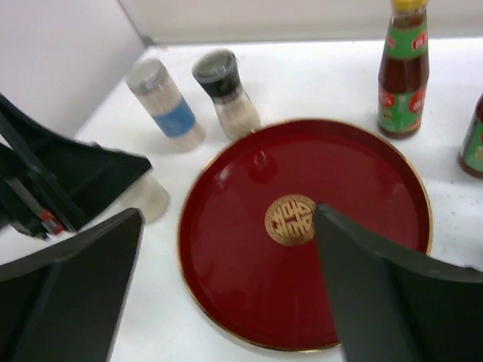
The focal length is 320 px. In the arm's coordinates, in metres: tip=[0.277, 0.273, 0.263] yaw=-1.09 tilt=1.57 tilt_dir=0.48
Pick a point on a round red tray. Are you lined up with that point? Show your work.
Round red tray: at (250, 265)
Spot straight below the gripper: (310, 330)
Offset right in the picture: about -0.061 m
Offset up in the picture: about 0.078 m
Picture right, in the arm's axes = (cos(yaw), sin(yaw)) = (cos(-1.09), sin(-1.09)) = (0.462, -0.887)
Picture up, in the arm's axes = (-sin(yaw), cos(yaw)) = (0.887, 0.462)
Move = offset right * picture right + offset up * picture up = -0.061 * (0.462, -0.887) + 0.078 * (0.887, 0.462) = (0.041, 0.090) m
New position = tip + move = (0.277, 0.273) + (0.041, 0.090) = (0.318, 0.363) m
Distance to move = sqrt(0.041^2 + 0.090^2) = 0.099 m
Lined up (within 0.02 m)? 0.099 >= 0.02, so no
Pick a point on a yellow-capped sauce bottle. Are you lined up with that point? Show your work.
Yellow-capped sauce bottle: at (404, 75)
Spot straight below the gripper: (310, 330)
Offset right in the picture: about 0.154 m
Offset up in the picture: about 0.215 m
Picture right, in the arm's axes = (cos(yaw), sin(yaw)) = (cos(-1.09), sin(-1.09)) = (0.462, -0.887)
Picture up, in the arm's axes = (-sin(yaw), cos(yaw)) = (0.887, 0.462)
Move = offset right * picture right + offset up * picture up = 0.154 * (0.462, -0.887) + 0.215 * (0.887, 0.462) = (0.262, -0.037) m
New position = tip + move = (0.277, 0.273) + (0.262, -0.037) = (0.539, 0.236) m
Distance to move = sqrt(0.262^2 + (-0.037)^2) = 0.265 m
Lined up (within 0.02 m)? 0.265 >= 0.02, so no
